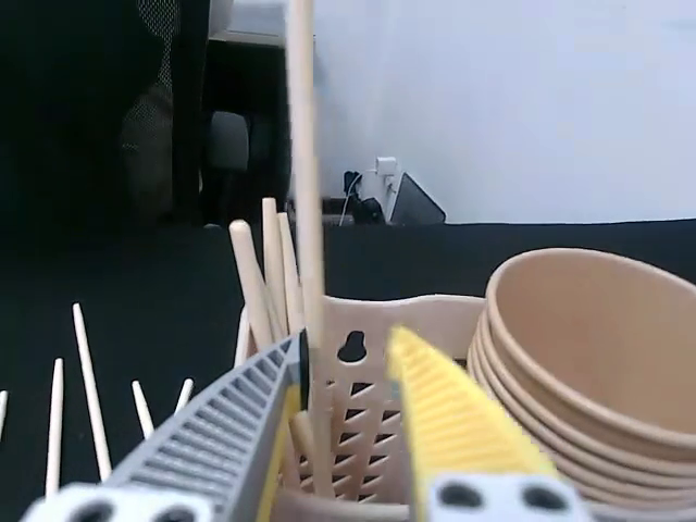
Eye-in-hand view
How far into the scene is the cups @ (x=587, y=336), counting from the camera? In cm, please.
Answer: 17.3 centimetres
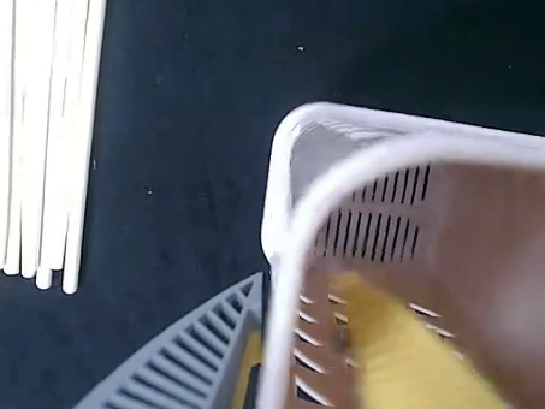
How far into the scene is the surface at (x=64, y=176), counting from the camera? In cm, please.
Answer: 22.4 centimetres
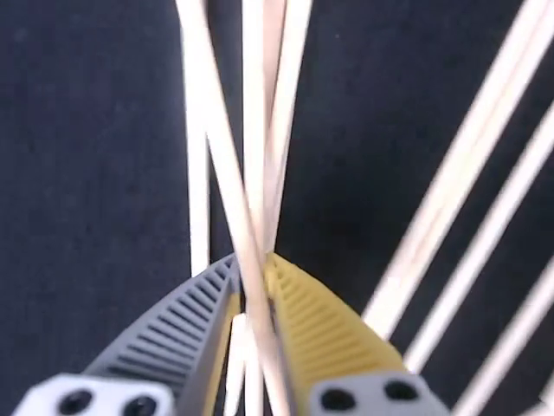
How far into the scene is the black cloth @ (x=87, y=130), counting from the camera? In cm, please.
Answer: 11.9 centimetres
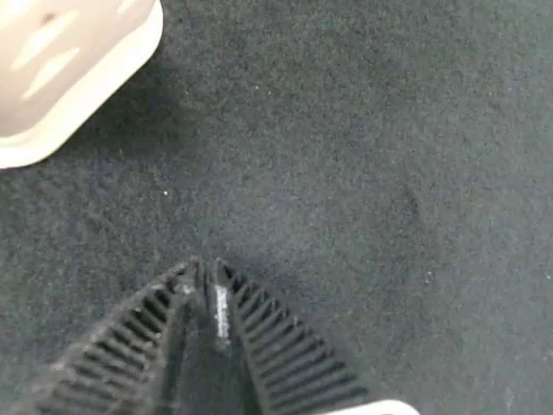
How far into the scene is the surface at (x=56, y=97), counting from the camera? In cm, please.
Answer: 11.8 centimetres
